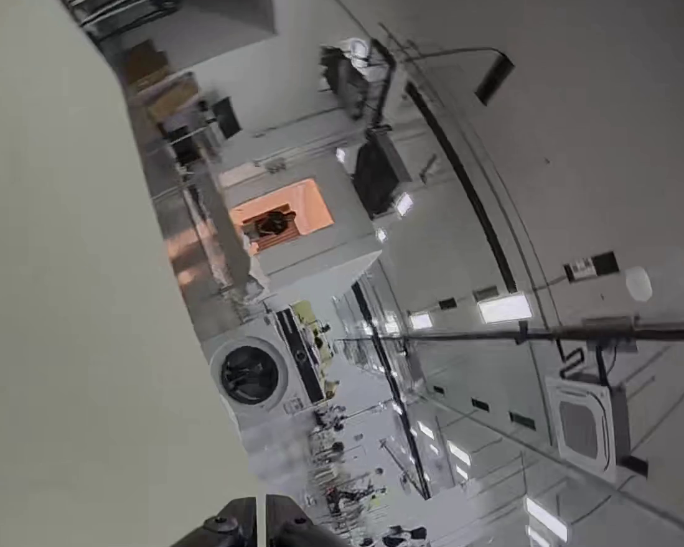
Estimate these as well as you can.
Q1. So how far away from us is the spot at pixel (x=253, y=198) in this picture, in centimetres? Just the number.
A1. 719.2

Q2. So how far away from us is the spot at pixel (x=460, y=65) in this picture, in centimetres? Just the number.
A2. 578.2

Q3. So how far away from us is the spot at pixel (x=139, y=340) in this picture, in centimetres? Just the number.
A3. 51.8

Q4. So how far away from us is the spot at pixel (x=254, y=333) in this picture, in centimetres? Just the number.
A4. 197.4

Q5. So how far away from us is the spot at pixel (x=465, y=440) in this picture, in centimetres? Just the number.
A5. 820.3

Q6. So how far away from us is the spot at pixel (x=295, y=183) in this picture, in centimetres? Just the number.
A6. 736.2

